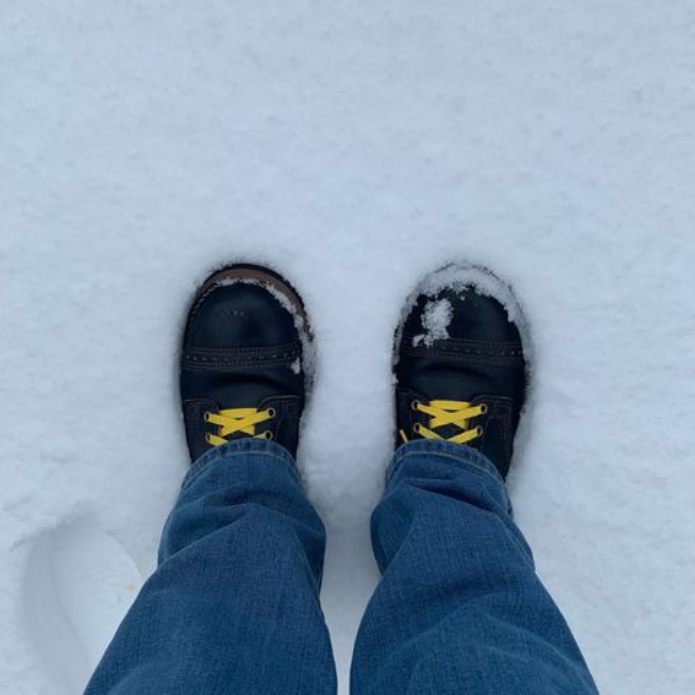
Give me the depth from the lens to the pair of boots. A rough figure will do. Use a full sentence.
In this image, the depth of the pair of boots is roughly 0.86 m.
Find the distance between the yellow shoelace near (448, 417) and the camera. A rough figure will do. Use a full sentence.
The range from the camera to the yellow shoelace near (448, 417) is 0.86 m.
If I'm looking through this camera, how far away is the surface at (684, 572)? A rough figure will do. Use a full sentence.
The depth of the surface at (684, 572) is 0.87 m.
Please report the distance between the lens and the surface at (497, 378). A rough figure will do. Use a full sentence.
The surface at (497, 378) sits 0.86 m from the camera.
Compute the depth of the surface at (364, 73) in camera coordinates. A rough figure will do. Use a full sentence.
The camera is separated from the surface at (364, 73) by 0.82 m.
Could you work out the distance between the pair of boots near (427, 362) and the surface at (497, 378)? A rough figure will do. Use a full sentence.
The straight-line distance between the pair of boots near (427, 362) and the surface at (497, 378) is 0.06 m.
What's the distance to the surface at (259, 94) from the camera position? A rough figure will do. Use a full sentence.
The camera sees the surface at (259, 94) at a depth of 0.82 m.
